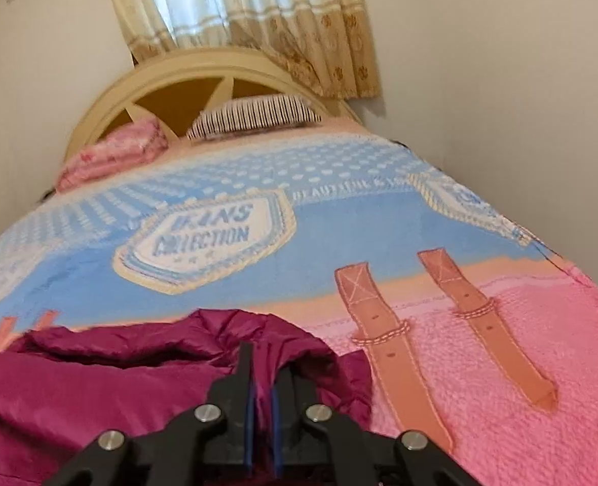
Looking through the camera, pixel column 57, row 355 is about 23 cm away.
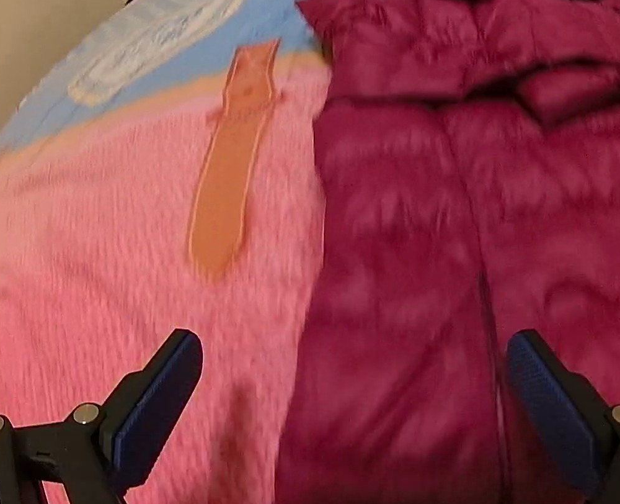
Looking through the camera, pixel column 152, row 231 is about 22 cm away.
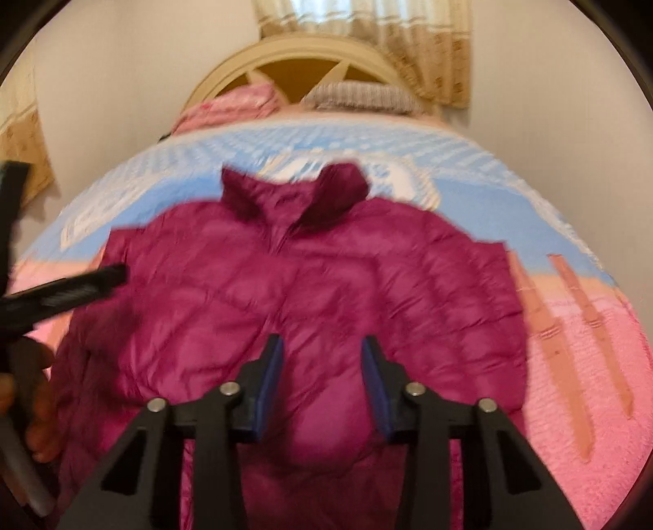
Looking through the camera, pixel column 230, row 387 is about 7 cm away.
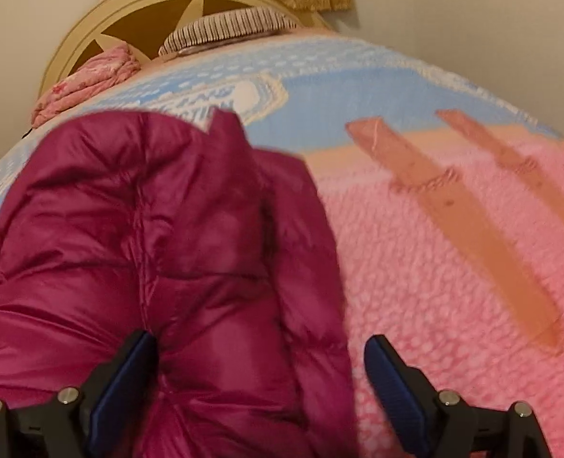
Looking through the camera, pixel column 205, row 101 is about 44 cm away.
